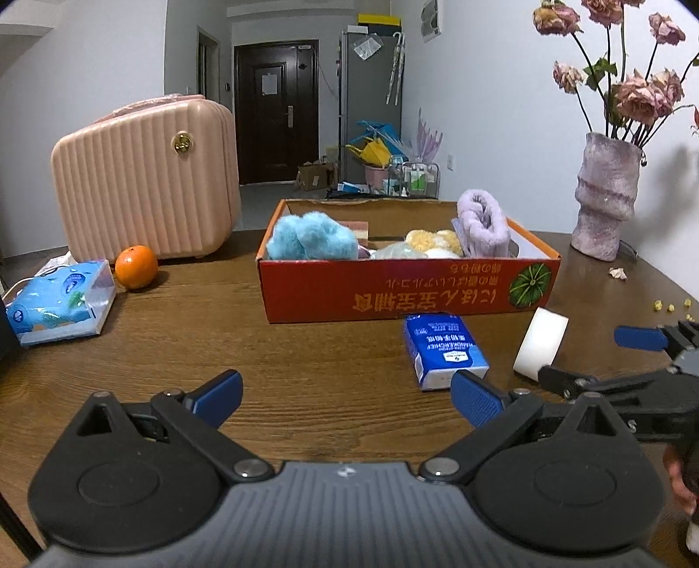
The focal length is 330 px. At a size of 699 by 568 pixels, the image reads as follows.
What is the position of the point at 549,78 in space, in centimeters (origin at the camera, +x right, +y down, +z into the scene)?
(68.3, -72.6, 77.3)

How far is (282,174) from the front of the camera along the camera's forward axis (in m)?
4.476

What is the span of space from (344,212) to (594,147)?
48.4 centimetres

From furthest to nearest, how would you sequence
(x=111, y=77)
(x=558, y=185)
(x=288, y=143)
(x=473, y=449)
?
(x=288, y=143)
(x=111, y=77)
(x=558, y=185)
(x=473, y=449)

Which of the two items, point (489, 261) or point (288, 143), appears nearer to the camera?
point (489, 261)

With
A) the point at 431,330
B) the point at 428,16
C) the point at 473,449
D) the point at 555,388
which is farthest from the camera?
the point at 428,16

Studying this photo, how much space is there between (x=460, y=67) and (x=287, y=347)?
1.816 metres

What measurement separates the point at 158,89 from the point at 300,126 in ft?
8.309

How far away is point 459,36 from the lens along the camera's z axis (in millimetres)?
1298

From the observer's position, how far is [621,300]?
36.9 cm

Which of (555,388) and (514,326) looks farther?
(514,326)

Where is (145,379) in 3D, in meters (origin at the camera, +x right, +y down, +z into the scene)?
(-0.181, 0.078, 0.244)

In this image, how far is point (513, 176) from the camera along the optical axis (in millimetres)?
1130

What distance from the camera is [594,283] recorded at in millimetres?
411

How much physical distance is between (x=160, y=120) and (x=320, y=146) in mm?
4421

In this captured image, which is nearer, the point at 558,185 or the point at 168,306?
the point at 168,306

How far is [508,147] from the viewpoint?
1132 millimetres

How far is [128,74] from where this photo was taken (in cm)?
173.2

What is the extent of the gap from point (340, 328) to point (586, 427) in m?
0.255

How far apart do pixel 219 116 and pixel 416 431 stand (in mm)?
444

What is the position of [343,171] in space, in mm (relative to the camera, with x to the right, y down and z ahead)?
(-43, -1146, 2965)

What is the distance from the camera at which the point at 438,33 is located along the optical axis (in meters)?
1.529

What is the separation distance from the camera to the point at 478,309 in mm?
335
